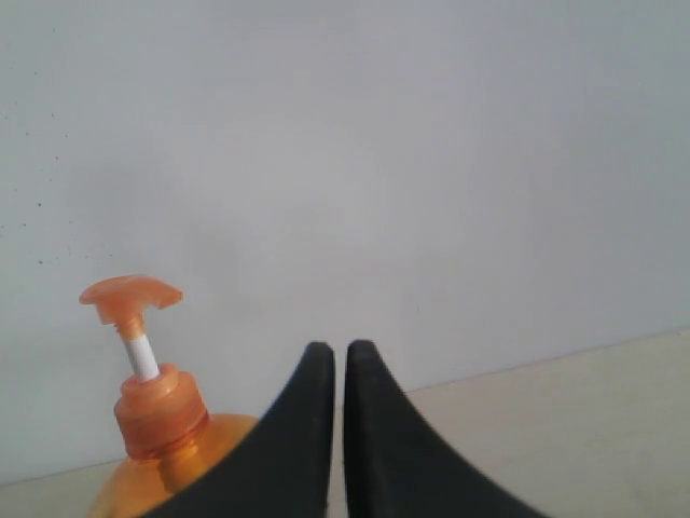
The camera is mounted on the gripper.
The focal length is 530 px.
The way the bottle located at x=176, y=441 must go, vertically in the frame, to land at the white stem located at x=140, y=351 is up.
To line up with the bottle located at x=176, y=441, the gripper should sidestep left.
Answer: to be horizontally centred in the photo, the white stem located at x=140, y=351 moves right.
